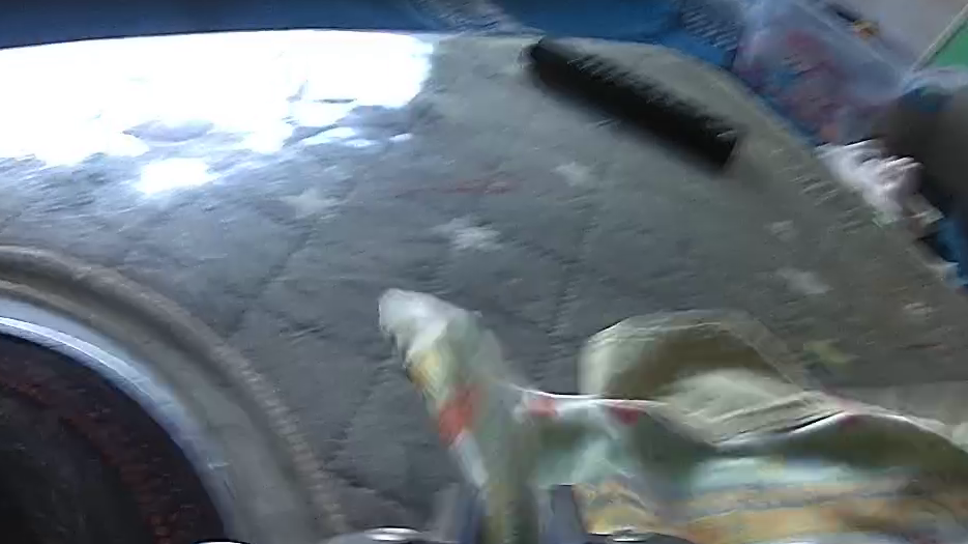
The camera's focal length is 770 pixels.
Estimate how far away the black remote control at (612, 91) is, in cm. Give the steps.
Physical span ≈ 16.3 cm
Opposite edges: (527, 49), (735, 151)
Span in the image = √((735 - 527)² + (151 - 49)²) = 232 px
Depth = focal length · physical span / span in the image = 770 · 16.3 / 232 = 54.1 cm
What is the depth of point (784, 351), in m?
0.364
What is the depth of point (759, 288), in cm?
40.1
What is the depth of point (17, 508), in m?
0.195
